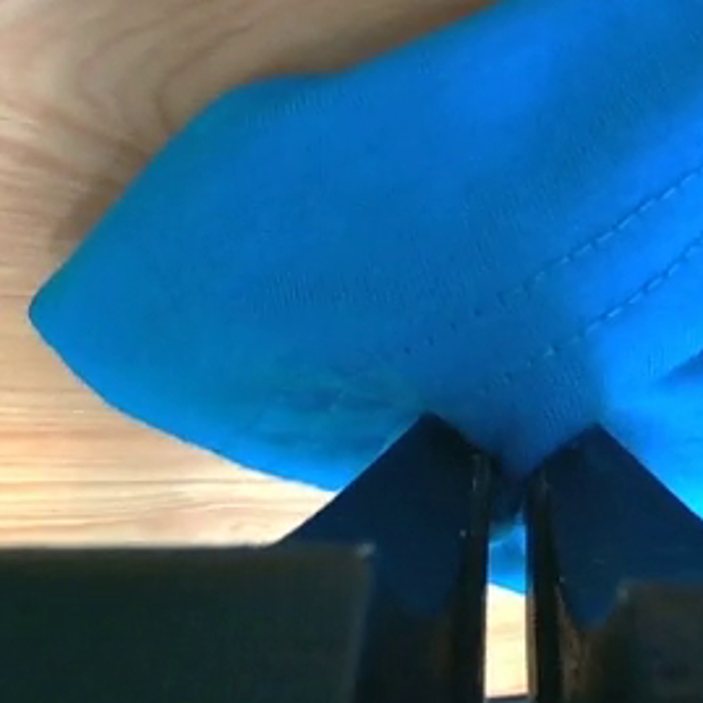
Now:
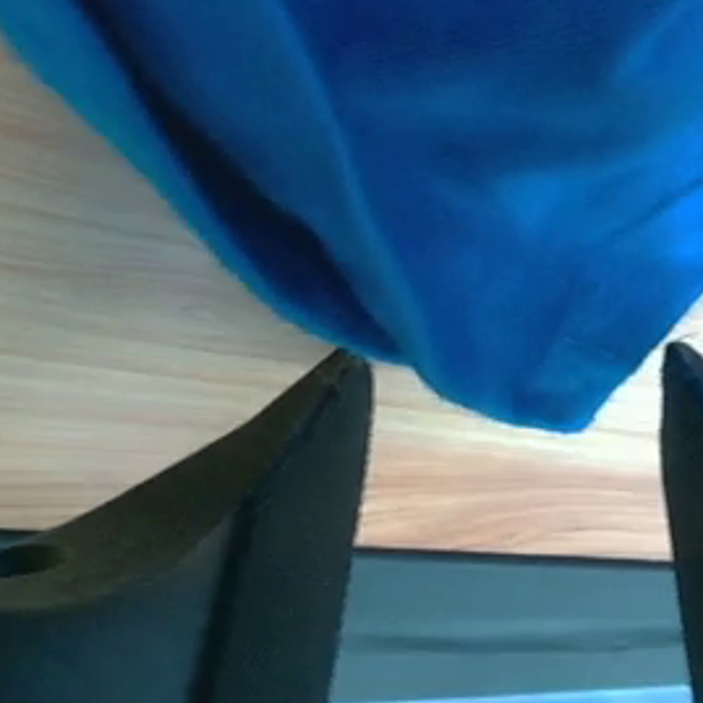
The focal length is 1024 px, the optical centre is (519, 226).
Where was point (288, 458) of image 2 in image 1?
on the gripper
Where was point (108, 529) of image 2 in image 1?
on the gripper
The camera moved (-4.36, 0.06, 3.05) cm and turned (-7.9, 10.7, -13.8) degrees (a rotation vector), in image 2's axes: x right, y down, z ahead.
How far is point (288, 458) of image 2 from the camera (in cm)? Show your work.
Same point in image 1: it moves with the camera, so can't triangulate
Depth ~ 9.8 cm
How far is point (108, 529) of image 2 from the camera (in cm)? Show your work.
Same point in image 1: it moves with the camera, so can't triangulate
Depth ~ 8.1 cm
